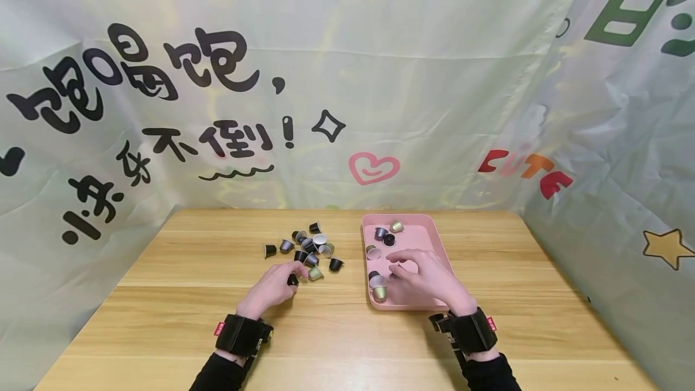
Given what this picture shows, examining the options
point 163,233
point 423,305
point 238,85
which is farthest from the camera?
point 163,233

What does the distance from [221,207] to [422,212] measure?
605 mm

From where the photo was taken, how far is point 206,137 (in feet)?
1.841

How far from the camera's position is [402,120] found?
519mm

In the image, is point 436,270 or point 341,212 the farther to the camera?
point 341,212

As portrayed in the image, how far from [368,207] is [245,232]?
1.160ft

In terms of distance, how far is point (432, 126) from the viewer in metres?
0.525

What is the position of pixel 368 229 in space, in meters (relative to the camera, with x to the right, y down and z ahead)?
(0.069, 0.101, 0.678)

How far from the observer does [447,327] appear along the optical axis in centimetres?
39.4

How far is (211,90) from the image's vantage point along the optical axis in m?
0.481

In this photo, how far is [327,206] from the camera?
2.490 feet

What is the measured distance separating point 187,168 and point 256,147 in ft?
0.683

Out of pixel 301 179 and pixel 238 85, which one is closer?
pixel 238 85

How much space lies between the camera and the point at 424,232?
674 millimetres

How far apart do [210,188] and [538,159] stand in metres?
0.841

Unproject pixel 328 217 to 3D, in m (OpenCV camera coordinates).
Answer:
(-0.041, 0.072, 0.732)

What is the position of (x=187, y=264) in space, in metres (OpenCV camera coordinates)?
(-0.366, 0.181, 0.599)

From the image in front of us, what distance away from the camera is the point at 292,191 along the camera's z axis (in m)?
0.702

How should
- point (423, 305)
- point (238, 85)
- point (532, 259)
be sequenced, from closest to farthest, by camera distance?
1. point (238, 85)
2. point (423, 305)
3. point (532, 259)

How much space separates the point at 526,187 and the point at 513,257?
0.696ft

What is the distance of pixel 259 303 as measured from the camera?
41.7 cm

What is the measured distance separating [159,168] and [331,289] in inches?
20.82
